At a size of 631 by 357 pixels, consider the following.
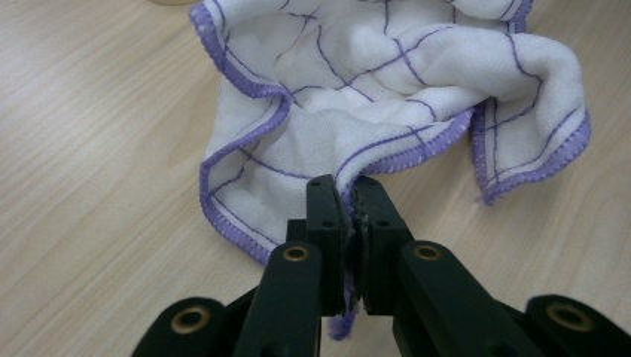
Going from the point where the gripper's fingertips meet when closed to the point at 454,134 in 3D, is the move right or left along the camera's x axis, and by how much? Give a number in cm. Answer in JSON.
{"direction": "right", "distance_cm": 4.3}

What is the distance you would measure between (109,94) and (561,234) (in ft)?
0.806

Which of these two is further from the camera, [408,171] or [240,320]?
[408,171]

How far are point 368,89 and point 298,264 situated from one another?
12.3 cm

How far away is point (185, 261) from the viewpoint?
0.140 meters

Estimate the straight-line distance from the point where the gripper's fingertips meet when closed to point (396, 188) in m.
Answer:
0.046

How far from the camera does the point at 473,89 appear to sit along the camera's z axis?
5.06 inches

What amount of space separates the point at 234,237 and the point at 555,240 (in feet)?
0.434

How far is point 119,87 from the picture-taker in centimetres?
19.5

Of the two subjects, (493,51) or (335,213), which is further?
(493,51)

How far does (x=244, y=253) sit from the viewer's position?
5.13 inches

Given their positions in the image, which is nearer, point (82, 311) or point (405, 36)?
point (82, 311)

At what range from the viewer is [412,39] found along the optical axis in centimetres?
15.4

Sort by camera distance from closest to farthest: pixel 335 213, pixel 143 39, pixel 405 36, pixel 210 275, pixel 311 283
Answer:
pixel 311 283 < pixel 335 213 < pixel 210 275 < pixel 405 36 < pixel 143 39

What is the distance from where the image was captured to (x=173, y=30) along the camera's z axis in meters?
0.218

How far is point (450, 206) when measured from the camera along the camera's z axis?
14.3cm

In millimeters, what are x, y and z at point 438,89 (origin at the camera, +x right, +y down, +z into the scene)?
(53, -38, 139)

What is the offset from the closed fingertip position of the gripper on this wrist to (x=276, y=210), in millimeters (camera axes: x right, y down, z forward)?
(-26, 6, 20)

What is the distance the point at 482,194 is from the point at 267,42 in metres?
0.126

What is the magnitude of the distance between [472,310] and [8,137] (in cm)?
24.2

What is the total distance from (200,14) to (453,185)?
0.405ft

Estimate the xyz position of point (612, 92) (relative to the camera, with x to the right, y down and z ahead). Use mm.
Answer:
(154, -45, 167)

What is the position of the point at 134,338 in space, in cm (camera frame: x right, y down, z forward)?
(-7.1, 6.3, 12.6)

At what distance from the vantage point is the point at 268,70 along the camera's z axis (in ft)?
0.513

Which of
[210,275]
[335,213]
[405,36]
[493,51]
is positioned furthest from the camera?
[405,36]

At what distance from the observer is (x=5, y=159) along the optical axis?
0.570 ft

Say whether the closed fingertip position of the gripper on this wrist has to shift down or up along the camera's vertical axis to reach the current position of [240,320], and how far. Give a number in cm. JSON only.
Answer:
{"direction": "down", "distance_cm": 2.0}
